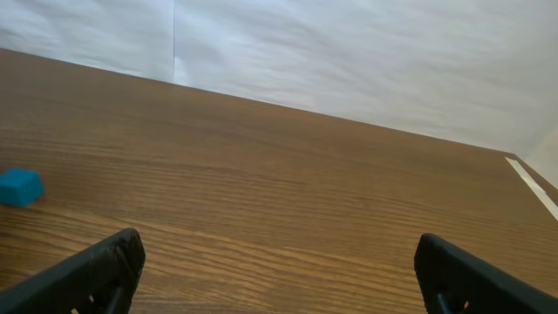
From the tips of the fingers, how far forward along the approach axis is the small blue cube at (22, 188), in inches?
6.1 inches.
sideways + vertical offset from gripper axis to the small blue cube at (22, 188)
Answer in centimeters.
Left by 25.6 centimeters, then down by 8.4 centimeters.
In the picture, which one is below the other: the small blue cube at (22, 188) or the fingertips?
The fingertips.
